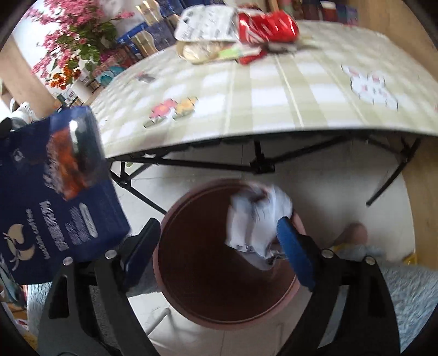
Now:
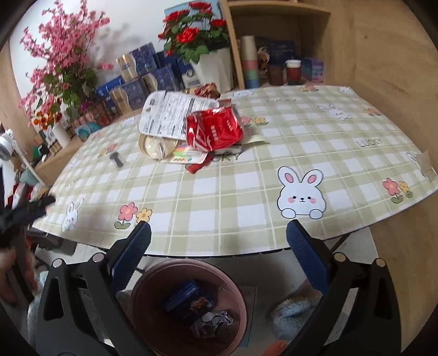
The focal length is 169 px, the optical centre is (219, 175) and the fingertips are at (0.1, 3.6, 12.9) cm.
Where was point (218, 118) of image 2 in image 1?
[268, 21]
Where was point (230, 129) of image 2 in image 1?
[285, 26]
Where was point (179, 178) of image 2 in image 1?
[229, 70]
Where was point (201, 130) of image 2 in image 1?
[254, 23]
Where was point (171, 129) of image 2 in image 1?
[215, 33]
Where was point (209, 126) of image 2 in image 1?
[261, 24]
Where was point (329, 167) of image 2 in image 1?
[387, 77]
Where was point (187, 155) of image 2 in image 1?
[236, 52]
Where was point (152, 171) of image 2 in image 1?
[194, 72]
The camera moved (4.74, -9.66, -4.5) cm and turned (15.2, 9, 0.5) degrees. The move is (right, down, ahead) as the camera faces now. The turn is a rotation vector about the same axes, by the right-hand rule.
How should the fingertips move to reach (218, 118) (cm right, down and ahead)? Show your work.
In image 1: (268, 21)
Lens distortion: too large to triangulate
Depth by eye ≈ 28.9 cm
Right of the camera ≈ -0.1 cm
Down from the camera ≈ -10.1 cm
From the fingertips = (right, down, depth) - fingertips = (-0.1, -10.1, 28.9) - (0.1, 3.6, 12.9) = (-0.2, -13.7, 16.0) cm
Would closing now pinch that exact spot? no
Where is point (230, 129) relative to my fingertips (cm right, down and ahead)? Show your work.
In image 1: (285, 26)
Lens distortion: too large to triangulate
Depth by eye ≈ 27.6 cm
Right of the camera ≈ 1.9 cm
Down from the camera ≈ -7.7 cm
From the fingertips = (right, down, depth) - fingertips = (1.9, -7.7, 27.6) - (0.1, 3.6, 12.9) = (1.8, -11.3, 14.7) cm
Would closing now pinch that exact spot? no
